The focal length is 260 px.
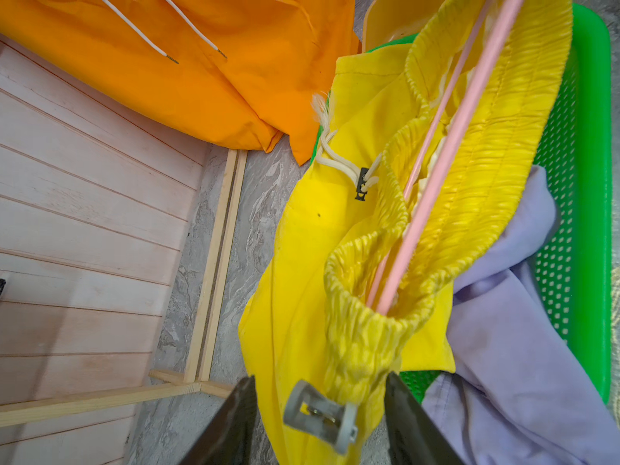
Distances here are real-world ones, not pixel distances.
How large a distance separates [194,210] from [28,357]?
33.4 centimetres

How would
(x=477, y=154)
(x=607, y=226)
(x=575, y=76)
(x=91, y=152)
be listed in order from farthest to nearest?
(x=91, y=152)
(x=575, y=76)
(x=607, y=226)
(x=477, y=154)

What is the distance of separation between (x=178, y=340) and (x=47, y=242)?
0.827 feet

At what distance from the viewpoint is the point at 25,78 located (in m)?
0.420

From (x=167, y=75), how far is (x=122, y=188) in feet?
0.713

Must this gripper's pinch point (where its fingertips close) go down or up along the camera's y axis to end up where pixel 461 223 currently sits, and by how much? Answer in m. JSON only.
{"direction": "up", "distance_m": 0.056}

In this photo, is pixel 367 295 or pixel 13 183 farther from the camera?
pixel 13 183

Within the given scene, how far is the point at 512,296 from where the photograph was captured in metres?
0.199

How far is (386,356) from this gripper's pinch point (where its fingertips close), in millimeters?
27

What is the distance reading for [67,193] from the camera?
17.61 inches

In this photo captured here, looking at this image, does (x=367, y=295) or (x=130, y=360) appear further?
(x=130, y=360)

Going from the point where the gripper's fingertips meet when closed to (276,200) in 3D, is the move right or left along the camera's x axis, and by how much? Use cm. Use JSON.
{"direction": "left", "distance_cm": 6.3}

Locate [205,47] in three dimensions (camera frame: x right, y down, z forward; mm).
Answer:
(-172, -285, 442)

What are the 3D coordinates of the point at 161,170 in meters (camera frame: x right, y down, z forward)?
(-0.322, -0.126, 0.581)

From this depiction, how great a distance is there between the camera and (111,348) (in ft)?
1.580

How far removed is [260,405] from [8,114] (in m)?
0.532

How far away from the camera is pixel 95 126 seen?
1.605 feet

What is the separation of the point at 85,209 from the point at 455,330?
58.1cm

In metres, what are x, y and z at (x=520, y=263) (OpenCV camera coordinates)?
(0.186, 0.026, 0.224)

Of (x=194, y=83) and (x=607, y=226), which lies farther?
(x=194, y=83)

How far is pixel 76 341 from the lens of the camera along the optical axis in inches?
17.40

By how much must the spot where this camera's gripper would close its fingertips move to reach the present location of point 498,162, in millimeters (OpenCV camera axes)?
(89, -84, 31)

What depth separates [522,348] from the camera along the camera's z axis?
0.179 m

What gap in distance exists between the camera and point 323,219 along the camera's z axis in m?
0.253

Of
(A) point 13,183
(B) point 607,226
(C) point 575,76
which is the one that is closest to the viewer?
(B) point 607,226

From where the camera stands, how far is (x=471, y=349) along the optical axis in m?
0.195

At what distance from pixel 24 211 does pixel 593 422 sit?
2.166 feet
